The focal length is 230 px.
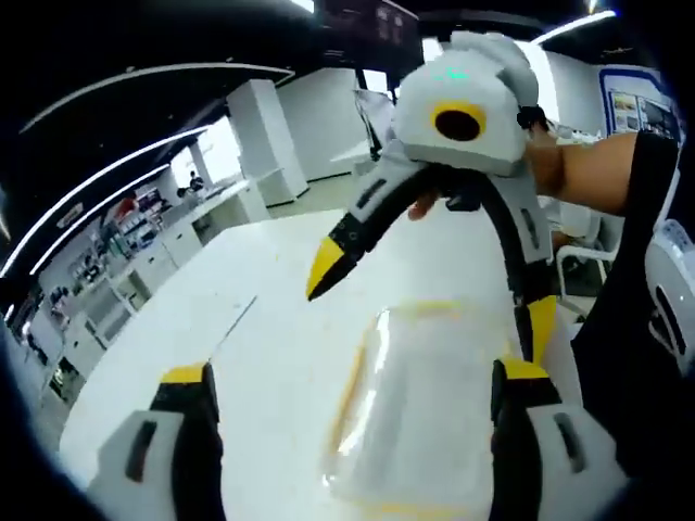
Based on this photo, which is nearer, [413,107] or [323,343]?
[413,107]

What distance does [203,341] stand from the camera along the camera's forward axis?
1.230ft

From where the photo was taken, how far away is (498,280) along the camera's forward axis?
321 mm

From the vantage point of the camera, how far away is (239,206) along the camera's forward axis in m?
2.53

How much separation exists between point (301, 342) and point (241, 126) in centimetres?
446.4

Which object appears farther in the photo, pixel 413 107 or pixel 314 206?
pixel 314 206

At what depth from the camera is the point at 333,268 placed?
0.16 meters

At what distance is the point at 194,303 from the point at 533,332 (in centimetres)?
68.1

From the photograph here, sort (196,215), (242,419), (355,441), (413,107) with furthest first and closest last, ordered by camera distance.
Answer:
(196,215) → (242,419) → (355,441) → (413,107)

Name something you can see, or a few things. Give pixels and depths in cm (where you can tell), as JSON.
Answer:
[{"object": "white table", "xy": [217, 315], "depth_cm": 44.0}, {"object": "clear storage box", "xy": [418, 407]}]

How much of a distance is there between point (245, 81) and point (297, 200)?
2.58 m

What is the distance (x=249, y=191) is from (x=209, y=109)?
2849 millimetres

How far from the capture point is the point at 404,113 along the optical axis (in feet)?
0.34

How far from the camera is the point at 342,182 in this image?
410.5 centimetres

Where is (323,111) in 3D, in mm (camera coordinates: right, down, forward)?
(-610, -3012, 3897)

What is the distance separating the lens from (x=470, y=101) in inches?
3.09

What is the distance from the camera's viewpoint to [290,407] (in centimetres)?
23.8

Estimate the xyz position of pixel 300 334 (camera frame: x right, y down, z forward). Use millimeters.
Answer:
(-84, 117, 344)
